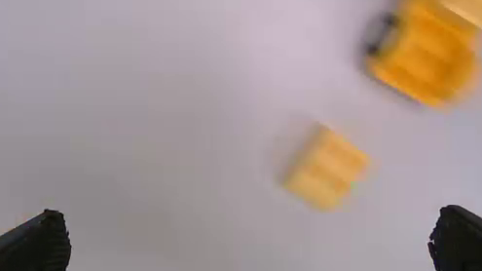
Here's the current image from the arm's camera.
Operator: To switch this shot from landscape to portrait, suppose you rotate it a quarter turn to the right, clockwise. Would the block located at column 327, row 168 then sit below or above the car?
Robot: above
Operator: To avoid crossing, the arm entering from the image's right edge should take which object, the block located at column 327, row 168 or the car?
Robot: the car
Operator: If the image is revealed gradually from the bottom up, which of the car or the block located at column 327, row 168 appears first?
Robot: the block
